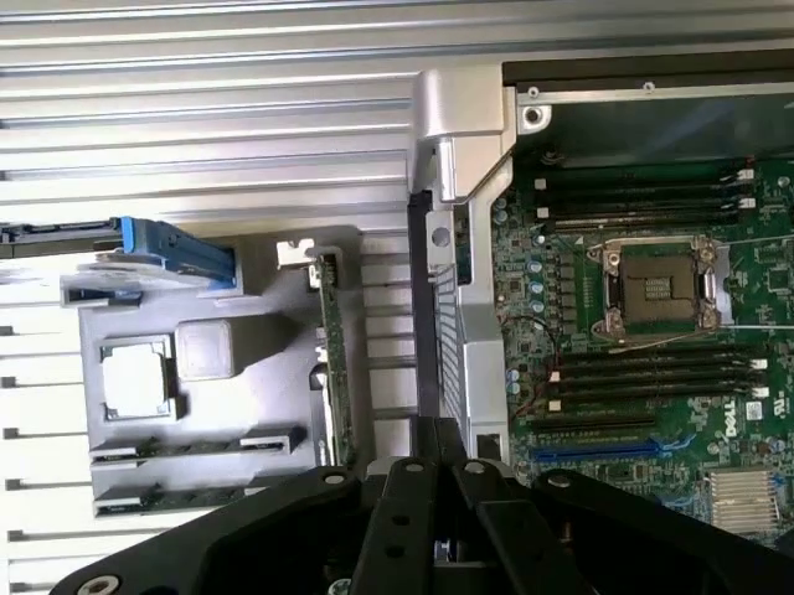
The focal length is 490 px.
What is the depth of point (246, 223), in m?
0.378
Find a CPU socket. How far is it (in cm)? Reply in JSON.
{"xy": [663, 282], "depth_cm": 35.5}
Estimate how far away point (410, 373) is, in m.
0.376
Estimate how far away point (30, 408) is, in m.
0.379
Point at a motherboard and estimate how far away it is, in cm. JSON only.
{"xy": [643, 298], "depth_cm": 35.5}
